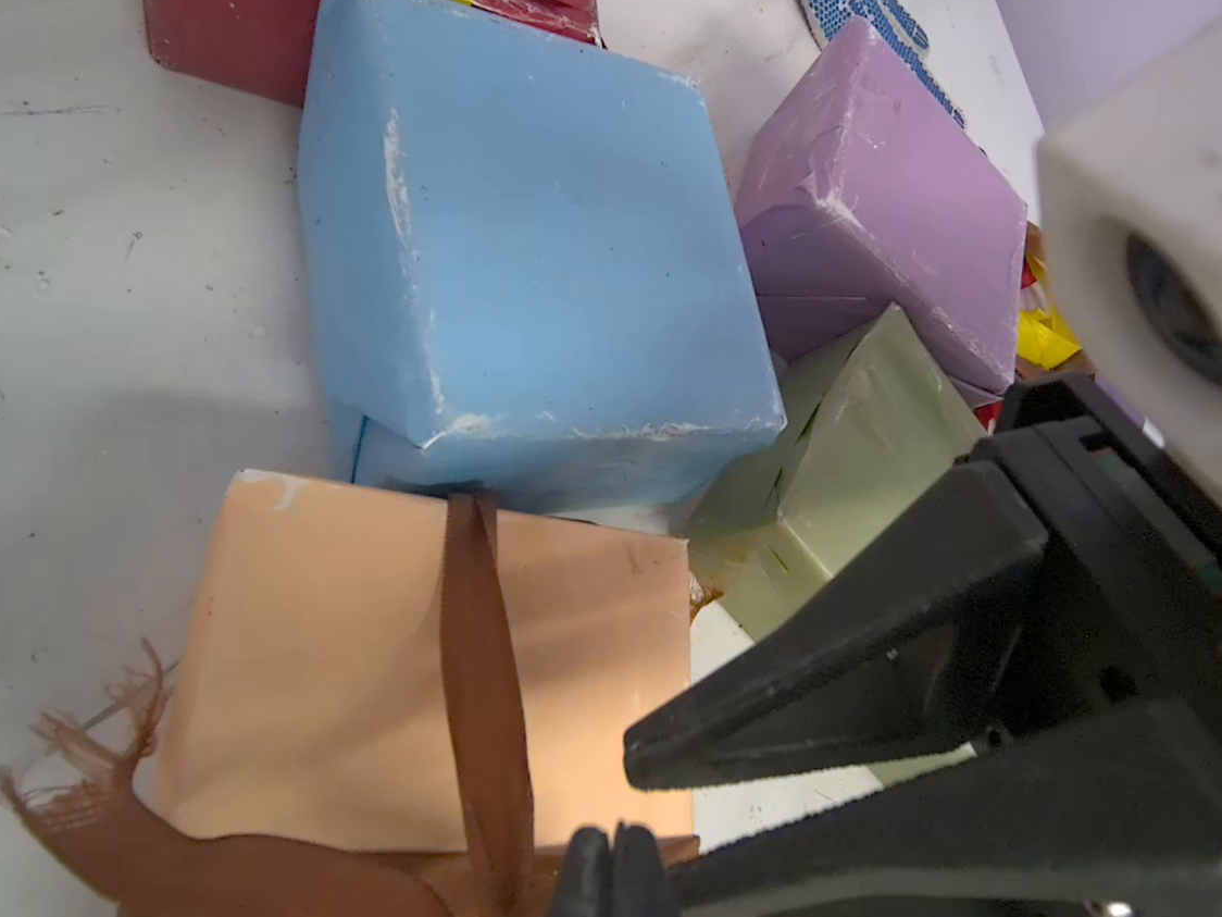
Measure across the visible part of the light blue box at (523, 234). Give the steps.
Real span ≈ 14.0 cm
Edge pixels: (307, 257), (732, 212)
Apparent span = √((732 − 307)² + (257 − 212)²) = 427 px
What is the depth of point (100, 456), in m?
0.21
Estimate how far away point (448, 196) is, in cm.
19.8
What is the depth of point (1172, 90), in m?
0.07
